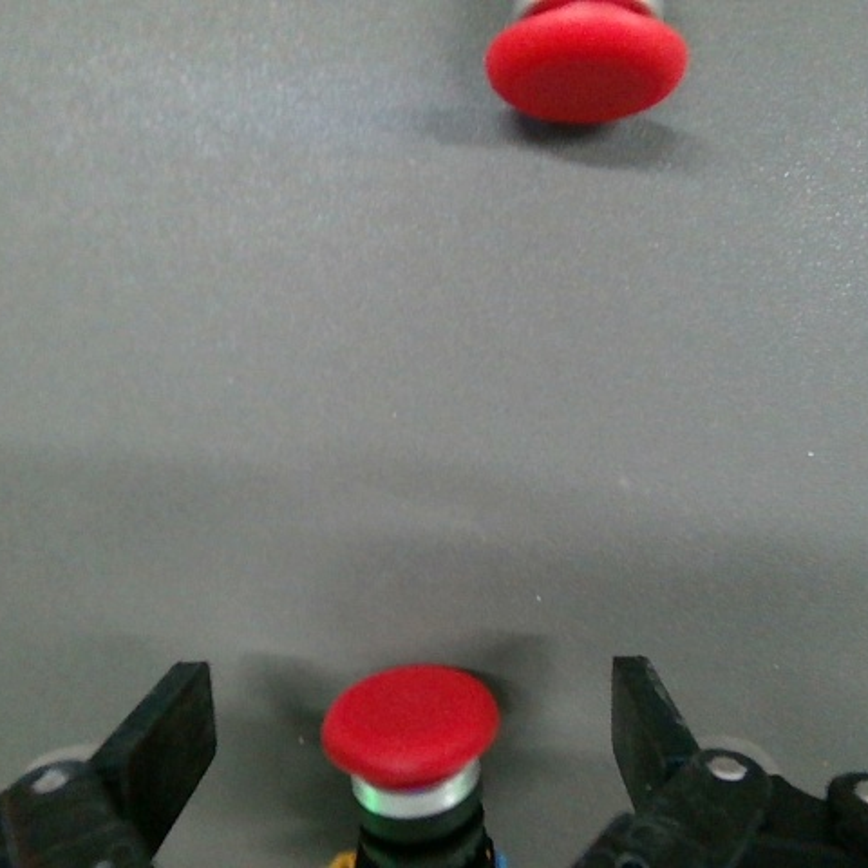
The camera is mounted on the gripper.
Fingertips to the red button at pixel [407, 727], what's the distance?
about 0.016 m
